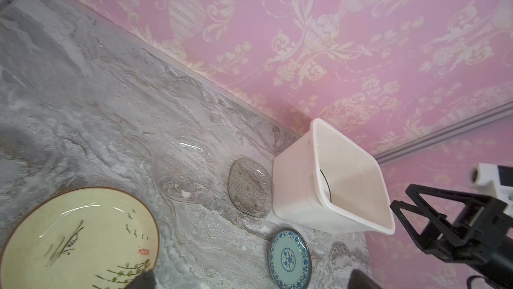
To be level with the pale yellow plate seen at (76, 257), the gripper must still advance 15 centimetres.
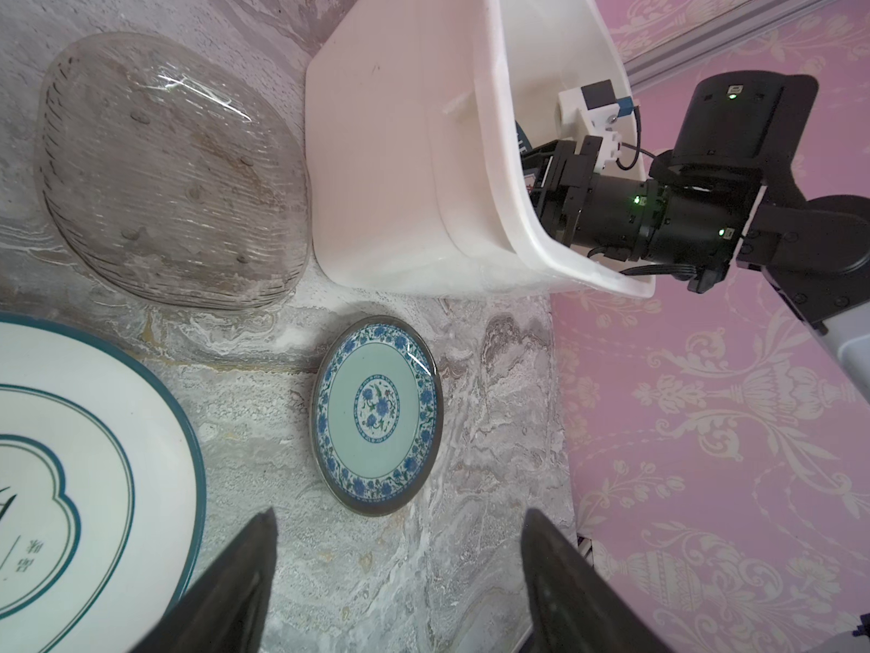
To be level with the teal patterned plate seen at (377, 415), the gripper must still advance 19 centimetres.
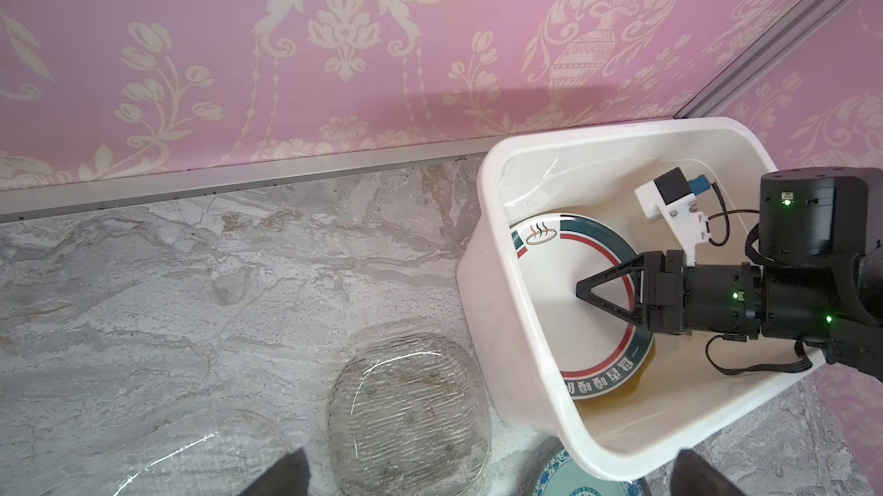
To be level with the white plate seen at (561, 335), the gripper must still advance 27 centimetres.
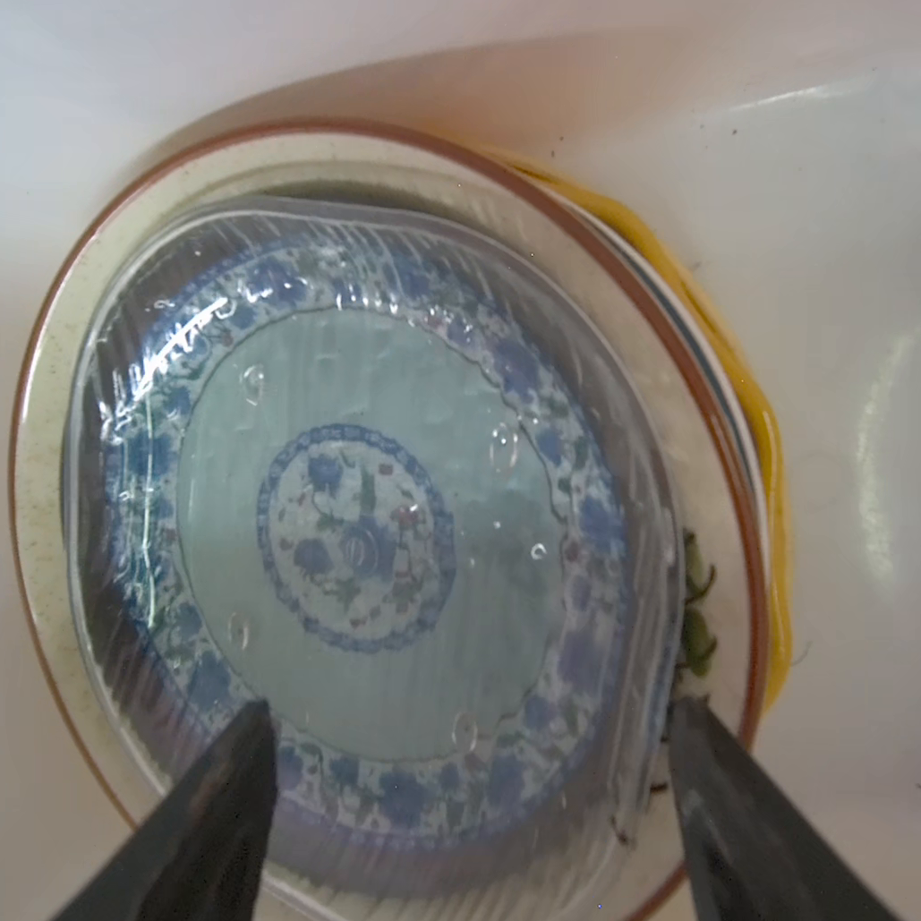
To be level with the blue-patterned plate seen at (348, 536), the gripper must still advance 6 centimetres.
